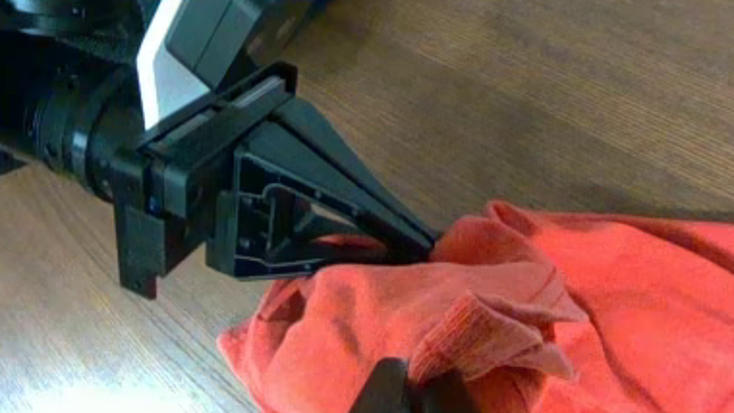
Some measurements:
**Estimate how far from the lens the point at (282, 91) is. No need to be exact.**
26 cm

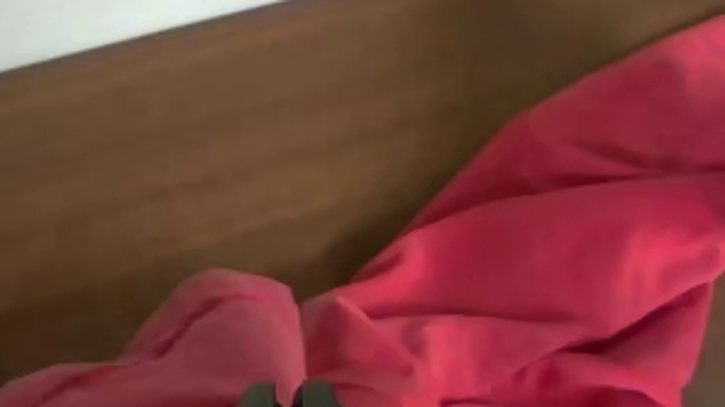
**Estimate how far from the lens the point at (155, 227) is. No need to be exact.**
45 cm

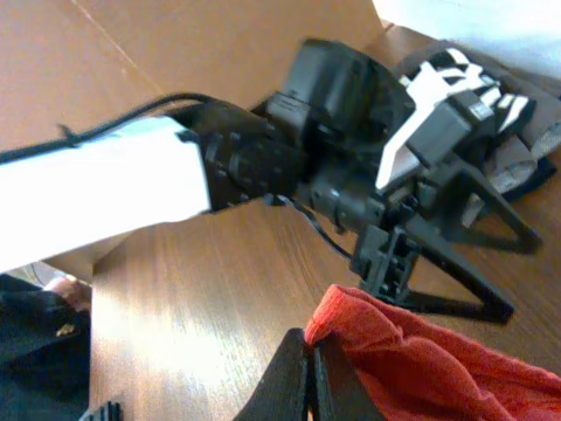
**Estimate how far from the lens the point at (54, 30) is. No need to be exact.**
57 cm

